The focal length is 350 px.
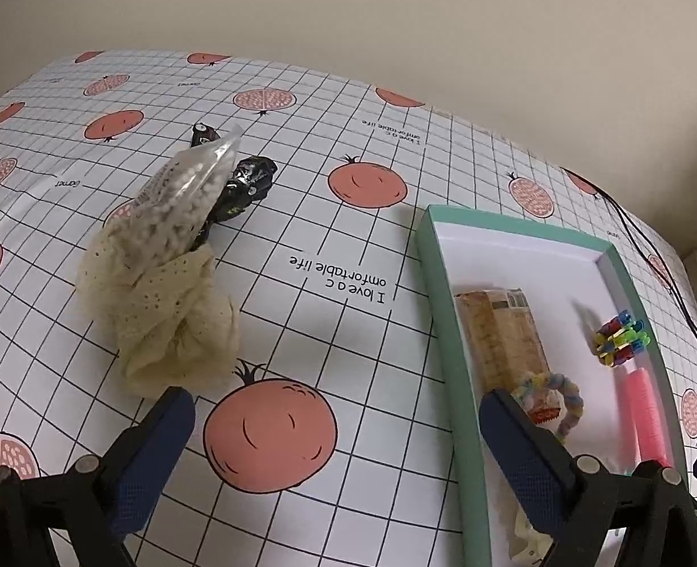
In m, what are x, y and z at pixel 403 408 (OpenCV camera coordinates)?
(0.032, 0.071, 0.188)

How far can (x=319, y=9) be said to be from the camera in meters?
0.37

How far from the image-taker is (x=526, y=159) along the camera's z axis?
0.40 meters

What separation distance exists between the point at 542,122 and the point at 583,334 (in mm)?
328

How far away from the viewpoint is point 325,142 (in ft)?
1.05

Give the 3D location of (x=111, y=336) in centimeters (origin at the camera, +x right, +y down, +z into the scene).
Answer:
(-14.2, 3.1, 17.3)

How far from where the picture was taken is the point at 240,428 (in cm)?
16.3

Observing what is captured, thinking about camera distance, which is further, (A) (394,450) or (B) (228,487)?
(A) (394,450)

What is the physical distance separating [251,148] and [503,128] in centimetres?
35.5

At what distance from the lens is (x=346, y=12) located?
36.6 centimetres

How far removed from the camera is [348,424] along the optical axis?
17.7 centimetres

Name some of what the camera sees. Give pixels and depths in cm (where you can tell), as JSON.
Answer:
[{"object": "cream lace cloth", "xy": [167, 317]}, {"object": "pomegranate-print tablecloth", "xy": [314, 221], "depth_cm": 25.6}]

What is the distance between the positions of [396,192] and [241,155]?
5.53 inches

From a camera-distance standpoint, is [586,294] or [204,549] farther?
[586,294]

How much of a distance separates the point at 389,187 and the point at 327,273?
0.375 ft

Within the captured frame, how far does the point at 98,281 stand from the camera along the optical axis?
0.502ft

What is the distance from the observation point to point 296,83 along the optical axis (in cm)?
39.0

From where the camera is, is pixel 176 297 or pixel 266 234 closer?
pixel 176 297
